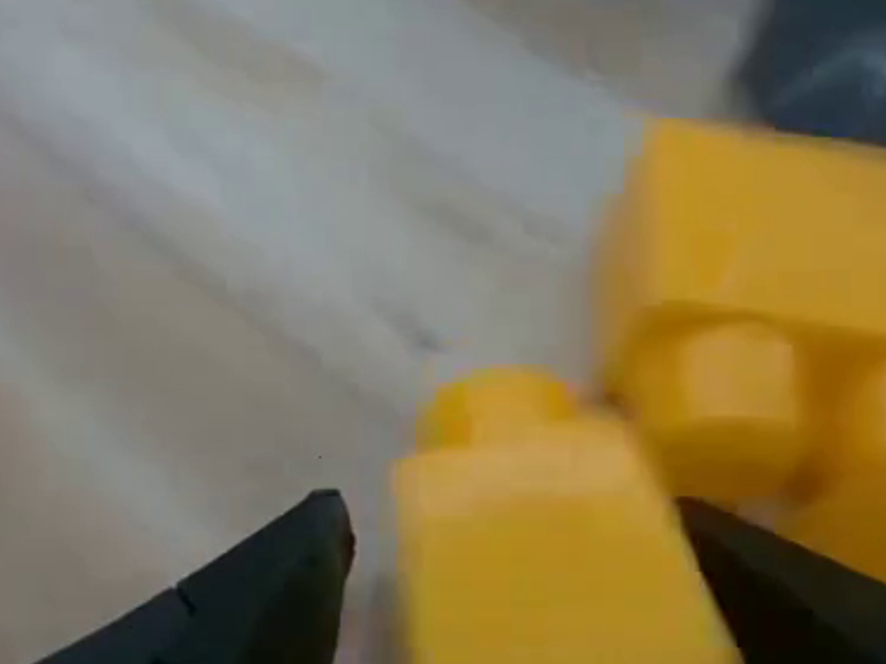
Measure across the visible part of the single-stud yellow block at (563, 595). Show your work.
Physical span: about 3.1 cm
Edge pixels: (406, 613), (701, 580)
Span in pixels = sqrt((701 - 406)^2 + (613 - 580)^2) = 297 px
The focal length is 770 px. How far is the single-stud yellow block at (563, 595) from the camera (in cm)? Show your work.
Distance = focal length * physical span / span in pixels = 770 * 3.1 / 297 = 8.0 cm
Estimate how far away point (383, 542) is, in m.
0.127
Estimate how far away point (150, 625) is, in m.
0.067
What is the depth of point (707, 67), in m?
0.188
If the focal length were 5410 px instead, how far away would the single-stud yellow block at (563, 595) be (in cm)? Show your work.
Distance = focal length * physical span / span in pixels = 5410 * 3.1 / 297 = 56.5 cm
